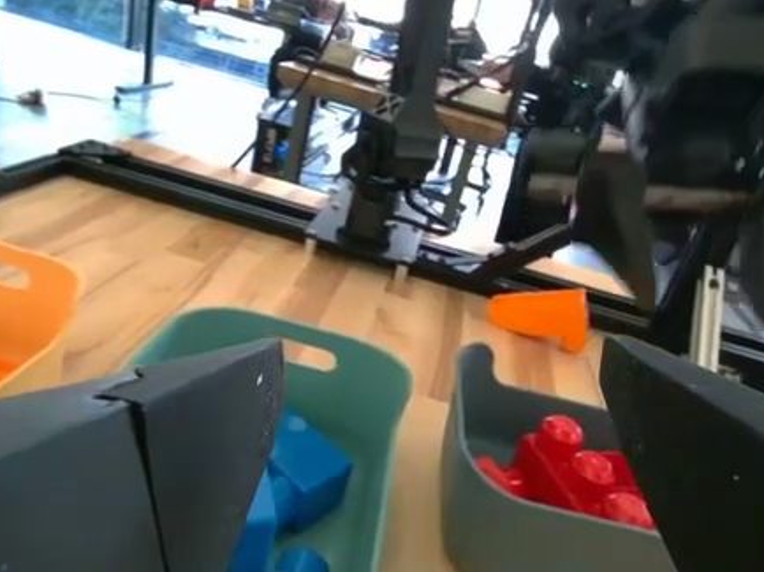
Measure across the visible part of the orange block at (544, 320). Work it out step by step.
Actual size ~ 10.0 cm
Endpoints: (490, 320), (588, 320)
Size in pixels = 588 - 490 = 98 px
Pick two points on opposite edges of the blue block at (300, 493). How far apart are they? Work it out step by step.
Actual size ~ 5.6 cm
Endpoints: (289, 530), (319, 433)
Size in pixels = sqrt((319 - 289)**2 + (530 - 433)**2) = 102 px
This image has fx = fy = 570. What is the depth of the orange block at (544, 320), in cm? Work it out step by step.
Depth = focal length * actual size / size in pixels = 570 * 10.0 / 98 = 58.2 cm
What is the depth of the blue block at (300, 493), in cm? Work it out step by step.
Depth = focal length * actual size / size in pixels = 570 * 5.6 / 102 = 31.3 cm
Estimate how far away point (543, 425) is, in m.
0.369
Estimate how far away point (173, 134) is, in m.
3.424
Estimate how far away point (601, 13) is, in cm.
37.8
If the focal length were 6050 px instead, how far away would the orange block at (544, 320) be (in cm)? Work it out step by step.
Depth = focal length * actual size / size in pixels = 6050 * 10.0 / 98 = 617.3 cm
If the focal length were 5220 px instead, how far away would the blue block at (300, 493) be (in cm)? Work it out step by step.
Depth = focal length * actual size / size in pixels = 5220 * 5.6 / 102 = 286.6 cm
